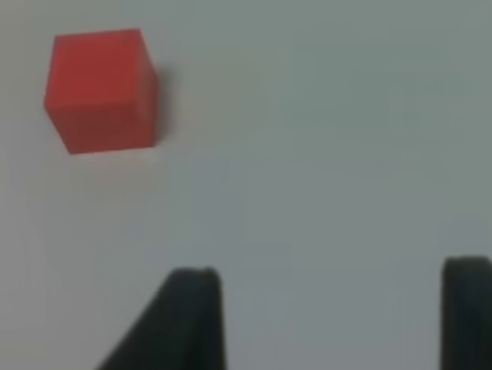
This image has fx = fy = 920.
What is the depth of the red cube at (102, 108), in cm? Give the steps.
Real size ≈ 5.2 cm
Edge pixels: (96, 32), (106, 151)
Size in pixels = √((106 - 96)² + (151 - 32)²) = 119 px
Distance from the camera = focal length · real size / size in pixels = 920 · 5.2 / 119 = 40.2 cm
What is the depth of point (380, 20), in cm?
44.1
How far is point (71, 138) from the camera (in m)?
0.395
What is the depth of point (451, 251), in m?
0.363
